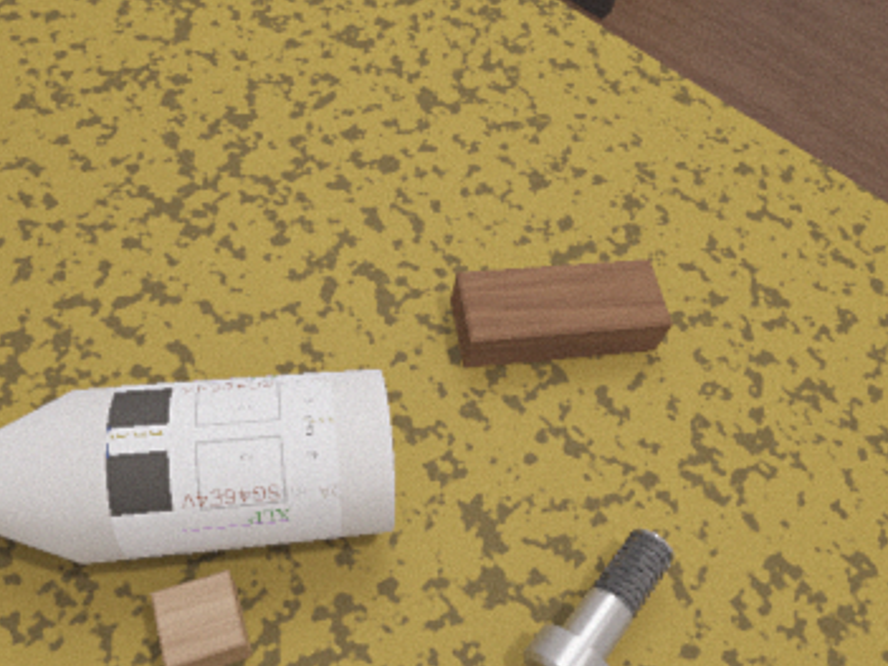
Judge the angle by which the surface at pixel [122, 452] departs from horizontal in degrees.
10
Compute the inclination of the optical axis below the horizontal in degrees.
57
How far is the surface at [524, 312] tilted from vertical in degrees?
90
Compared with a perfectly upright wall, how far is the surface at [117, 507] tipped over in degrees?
45
